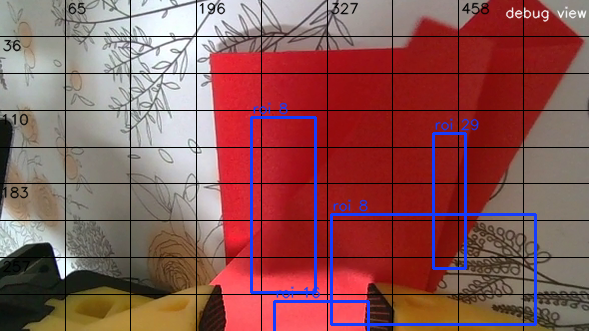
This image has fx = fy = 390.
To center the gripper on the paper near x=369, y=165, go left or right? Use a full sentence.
To center on the paper near x=369, y=165, the arm must translate right.
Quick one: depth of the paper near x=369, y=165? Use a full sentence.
The depth of the paper near x=369, y=165 is 3.2 inches.
